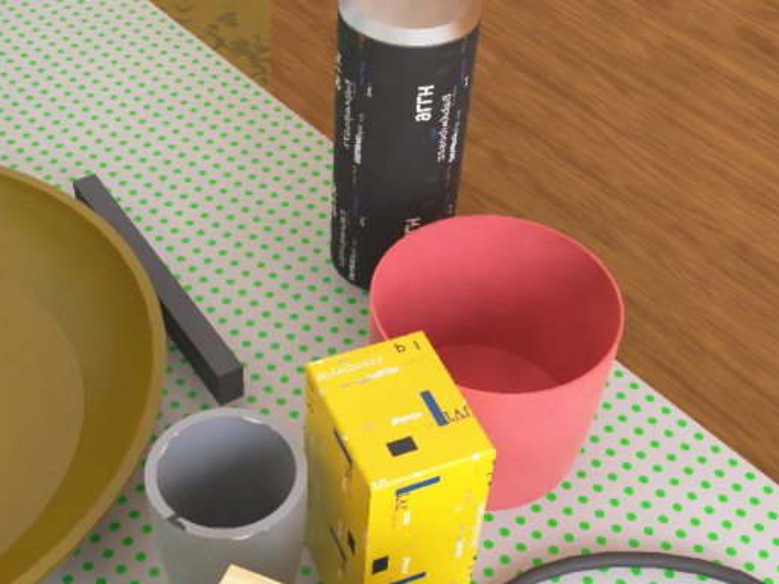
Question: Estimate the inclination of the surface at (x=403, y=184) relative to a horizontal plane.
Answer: 90°.

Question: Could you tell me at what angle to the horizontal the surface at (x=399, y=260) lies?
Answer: 90°.

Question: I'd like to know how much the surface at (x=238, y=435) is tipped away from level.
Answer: 90°.

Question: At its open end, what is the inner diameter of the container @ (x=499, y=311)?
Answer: 0.088 meters.

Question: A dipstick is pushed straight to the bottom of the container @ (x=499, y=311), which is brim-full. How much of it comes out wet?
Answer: 0.069 meters.

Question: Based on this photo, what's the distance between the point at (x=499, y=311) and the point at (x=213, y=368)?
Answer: 0.118 meters.

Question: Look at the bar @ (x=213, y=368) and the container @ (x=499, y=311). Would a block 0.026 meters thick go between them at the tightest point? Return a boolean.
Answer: True

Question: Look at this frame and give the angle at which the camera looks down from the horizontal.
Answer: 45°.

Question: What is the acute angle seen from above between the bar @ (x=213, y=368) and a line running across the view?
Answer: 56°.

